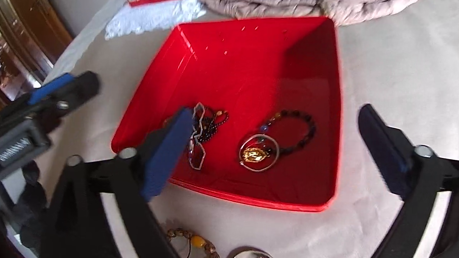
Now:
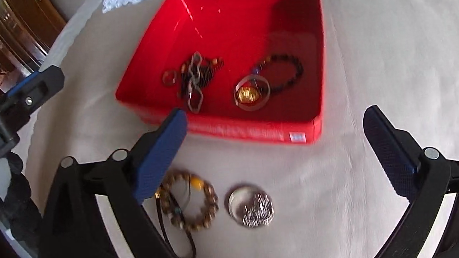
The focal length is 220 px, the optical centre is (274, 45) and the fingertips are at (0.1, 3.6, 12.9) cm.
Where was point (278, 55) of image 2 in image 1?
[289, 112]
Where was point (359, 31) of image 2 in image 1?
[377, 82]
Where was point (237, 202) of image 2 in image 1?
out of view
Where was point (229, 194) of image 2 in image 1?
[232, 256]
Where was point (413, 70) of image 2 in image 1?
[433, 125]
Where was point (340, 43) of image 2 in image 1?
[357, 96]
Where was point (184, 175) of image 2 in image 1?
[184, 232]
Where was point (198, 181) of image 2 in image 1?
[199, 239]
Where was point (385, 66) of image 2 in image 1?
[404, 122]
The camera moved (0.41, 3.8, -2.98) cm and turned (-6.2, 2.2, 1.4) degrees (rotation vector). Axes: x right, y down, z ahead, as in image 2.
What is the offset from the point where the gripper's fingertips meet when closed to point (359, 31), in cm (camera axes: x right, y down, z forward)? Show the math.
Same point in image 1: (377, 82)
Lens distortion: too large to triangulate
Depth by eye ≈ 30.9 cm
Right of the camera ≈ 12.6 cm
Down from the camera ≈ -2.0 cm
Offset = (right, down, depth) − fingertips = (12.6, -2.0, 30.9) − (0.1, 3.6, 12.9) = (12.5, -5.6, 18.0) cm
Between the fingers? no
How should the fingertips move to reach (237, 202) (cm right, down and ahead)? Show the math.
Same point in image 1: out of view, so can't triangulate
Depth by eye ≈ 18.7 cm
Right of the camera ≈ -4.0 cm
Down from the camera ≈ 16.7 cm
Offset = (right, down, depth) − fingertips = (-4.0, 16.7, 18.7) − (0.1, 3.6, 12.9) = (-4.1, 13.1, 5.8) cm
Between the fingers? no
